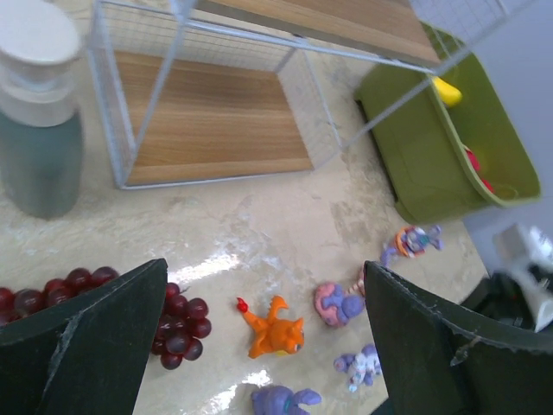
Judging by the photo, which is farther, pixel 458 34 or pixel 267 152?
pixel 458 34

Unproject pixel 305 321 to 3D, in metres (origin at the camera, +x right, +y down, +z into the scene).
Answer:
(0.032, 0.150, 0.456)

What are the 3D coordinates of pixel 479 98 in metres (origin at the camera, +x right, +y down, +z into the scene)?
(0.437, -0.247, 0.740)

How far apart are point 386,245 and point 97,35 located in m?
0.532

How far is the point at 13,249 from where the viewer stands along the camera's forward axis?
314 millimetres

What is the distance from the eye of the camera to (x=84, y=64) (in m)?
0.419

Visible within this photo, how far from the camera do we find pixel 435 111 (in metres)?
0.550

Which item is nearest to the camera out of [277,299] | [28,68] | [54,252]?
[28,68]

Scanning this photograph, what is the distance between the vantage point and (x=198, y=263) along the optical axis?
15.94 inches

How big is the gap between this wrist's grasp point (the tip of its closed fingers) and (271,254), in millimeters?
319

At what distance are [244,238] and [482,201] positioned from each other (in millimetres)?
378

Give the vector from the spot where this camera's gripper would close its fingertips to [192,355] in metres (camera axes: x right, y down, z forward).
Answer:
(-0.076, 0.111, 0.164)

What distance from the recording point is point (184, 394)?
34.6 cm

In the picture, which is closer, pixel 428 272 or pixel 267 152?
pixel 267 152

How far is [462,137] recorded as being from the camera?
77.2cm

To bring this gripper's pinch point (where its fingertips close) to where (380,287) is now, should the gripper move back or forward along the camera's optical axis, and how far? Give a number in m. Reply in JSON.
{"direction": "back", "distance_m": 0.026}

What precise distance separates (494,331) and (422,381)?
1.06 inches

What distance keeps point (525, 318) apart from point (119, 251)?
1.282 feet

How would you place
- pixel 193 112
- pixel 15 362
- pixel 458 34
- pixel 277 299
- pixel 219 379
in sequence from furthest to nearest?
pixel 458 34 > pixel 193 112 > pixel 277 299 > pixel 219 379 > pixel 15 362

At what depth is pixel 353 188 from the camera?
612 mm

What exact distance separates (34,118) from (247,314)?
29.0cm

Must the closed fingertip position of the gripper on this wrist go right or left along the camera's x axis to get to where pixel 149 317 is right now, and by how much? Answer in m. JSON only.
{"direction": "left", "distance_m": 0.041}

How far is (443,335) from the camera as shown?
0.251ft

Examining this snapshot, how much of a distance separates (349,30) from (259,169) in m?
0.240

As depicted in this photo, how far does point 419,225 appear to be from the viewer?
66.2 centimetres

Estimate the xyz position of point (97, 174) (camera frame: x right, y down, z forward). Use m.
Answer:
(-0.210, -0.041, 0.380)

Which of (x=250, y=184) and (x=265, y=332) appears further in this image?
(x=250, y=184)
